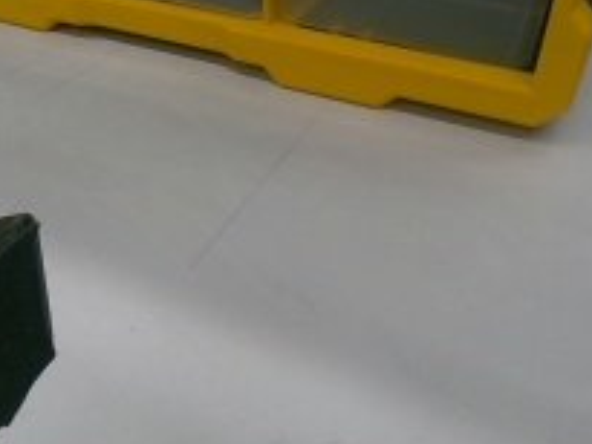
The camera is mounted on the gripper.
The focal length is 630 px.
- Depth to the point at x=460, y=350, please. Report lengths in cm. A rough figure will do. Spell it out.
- eighteen centimetres
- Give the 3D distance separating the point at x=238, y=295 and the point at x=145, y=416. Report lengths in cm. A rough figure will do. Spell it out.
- five centimetres
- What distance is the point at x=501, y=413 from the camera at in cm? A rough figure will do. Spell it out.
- sixteen centimetres
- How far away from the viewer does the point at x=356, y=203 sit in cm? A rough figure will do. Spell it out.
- twenty-three centimetres
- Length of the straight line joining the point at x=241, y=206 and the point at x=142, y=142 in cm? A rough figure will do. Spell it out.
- six centimetres
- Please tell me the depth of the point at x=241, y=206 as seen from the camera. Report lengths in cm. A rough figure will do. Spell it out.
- twenty-three centimetres
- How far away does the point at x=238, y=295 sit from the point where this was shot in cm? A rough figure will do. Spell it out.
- nineteen centimetres
